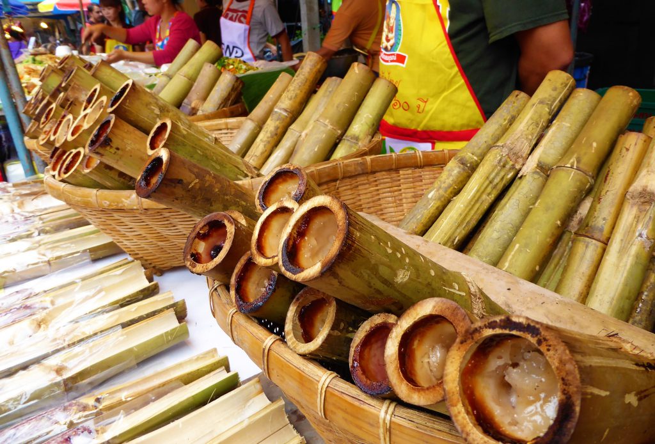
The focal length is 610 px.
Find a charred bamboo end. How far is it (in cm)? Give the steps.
Pixel: (422, 350)
Opposite edges: (405, 400), (441, 299)
Size in pixels = √((441 - 405)² + (400 - 299)²) = 107 px
Real size ≈ 6.5 cm
Distance = focal length × real size / size in pixels = 610 × 6.5 / 107 = 37.1 cm
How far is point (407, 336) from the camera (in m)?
0.374
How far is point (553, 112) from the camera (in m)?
0.792
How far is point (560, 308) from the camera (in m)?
0.518
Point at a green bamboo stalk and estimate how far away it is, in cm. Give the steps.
Pixel: (570, 183)
Opposite edges: (512, 274), (629, 87)
Size in pixels = √((629 - 512)² + (274 - 87)²) = 221 px
Real size ≈ 24.4 cm
Distance = focal length × real size / size in pixels = 610 × 24.4 / 221 = 67.3 cm
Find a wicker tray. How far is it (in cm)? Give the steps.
Pixel: (148, 217)
Opposite edges: (91, 222), (379, 149)
Size in pixels = √((379 - 91)² + (222 - 149)²) = 297 px
Real size ≈ 42.2 cm
Distance = focal length × real size / size in pixels = 610 × 42.2 / 297 = 86.7 cm
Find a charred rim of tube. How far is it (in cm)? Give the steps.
Pixel: (300, 232)
Opposite edges: (289, 276), (333, 197)
Size in pixels = √((333 - 289)² + (276 - 197)²) = 90 px
Real size ≈ 5.9 cm
Distance = focal length × real size / size in pixels = 610 × 5.9 / 90 = 40.0 cm
